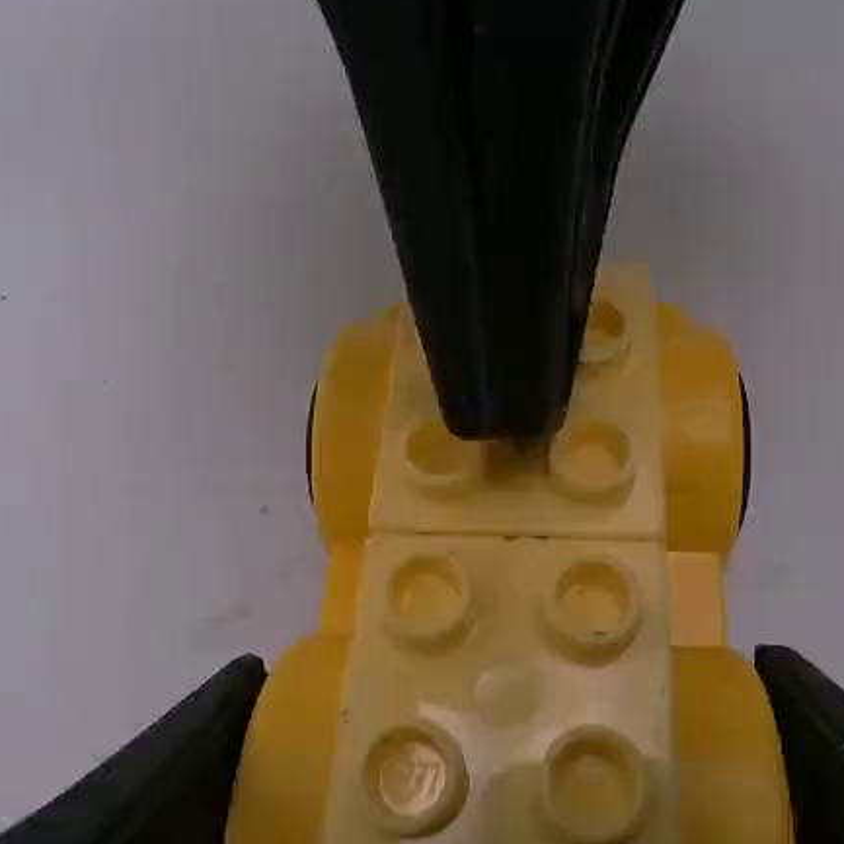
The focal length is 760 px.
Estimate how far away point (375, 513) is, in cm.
8.2
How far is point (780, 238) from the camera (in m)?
0.152
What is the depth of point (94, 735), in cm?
10.8
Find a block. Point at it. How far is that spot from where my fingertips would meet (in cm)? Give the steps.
Where the fingertips would meet: at (513, 694), depth: about 9.5 cm
Block: at (503, 751), depth: about 6.9 cm
Forward = object depth - fingertip depth = 6.9 - 9.5 = -2.6 cm
Right of the fingertips: about -0.1 cm
Down from the fingertips: about -0.4 cm
Straight-line distance = sqrt(forward^2 + right^2 + down^2) = sqrt((-2.6)^2 + (-0.1)^2 + (-0.4)^2) = 2.6 cm
